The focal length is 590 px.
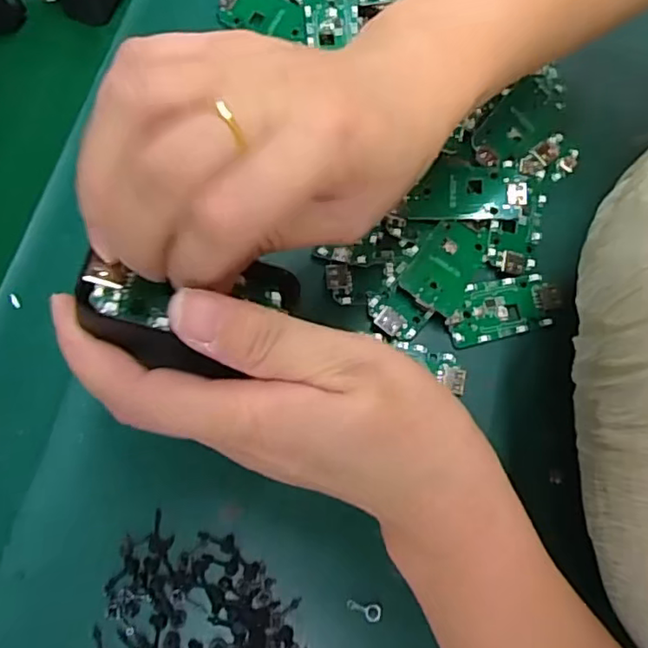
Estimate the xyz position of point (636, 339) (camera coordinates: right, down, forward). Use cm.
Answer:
(10.1, 0.5, 19.3)

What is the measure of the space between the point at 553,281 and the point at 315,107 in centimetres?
20.3

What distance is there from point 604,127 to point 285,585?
0.320 m

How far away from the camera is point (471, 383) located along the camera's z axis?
0.300 meters

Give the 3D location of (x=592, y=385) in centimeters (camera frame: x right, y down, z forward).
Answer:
(9.8, 2.3, 21.8)

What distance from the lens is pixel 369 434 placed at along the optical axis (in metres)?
0.166

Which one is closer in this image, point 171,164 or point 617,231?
point 171,164

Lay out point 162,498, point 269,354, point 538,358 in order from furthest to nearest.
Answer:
point 538,358
point 162,498
point 269,354

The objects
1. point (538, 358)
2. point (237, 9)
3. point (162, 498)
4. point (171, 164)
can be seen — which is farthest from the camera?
point (237, 9)

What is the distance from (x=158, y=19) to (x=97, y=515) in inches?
11.36

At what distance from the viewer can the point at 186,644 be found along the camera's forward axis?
0.253 meters

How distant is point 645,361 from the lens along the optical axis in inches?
7.40

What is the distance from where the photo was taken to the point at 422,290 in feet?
0.996

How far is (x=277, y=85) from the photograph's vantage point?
16.4 cm

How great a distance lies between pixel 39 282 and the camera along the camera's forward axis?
306 mm

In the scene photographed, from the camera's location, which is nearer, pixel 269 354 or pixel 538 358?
pixel 269 354

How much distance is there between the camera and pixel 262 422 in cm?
16.8

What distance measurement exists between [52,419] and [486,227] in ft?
0.788

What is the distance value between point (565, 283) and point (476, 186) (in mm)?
70

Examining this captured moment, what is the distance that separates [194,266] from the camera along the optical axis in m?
0.166

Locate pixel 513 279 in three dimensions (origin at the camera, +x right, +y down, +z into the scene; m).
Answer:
(0.102, -0.024, 0.318)

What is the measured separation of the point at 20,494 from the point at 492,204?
27.3cm

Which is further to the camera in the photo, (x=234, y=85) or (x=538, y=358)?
(x=538, y=358)
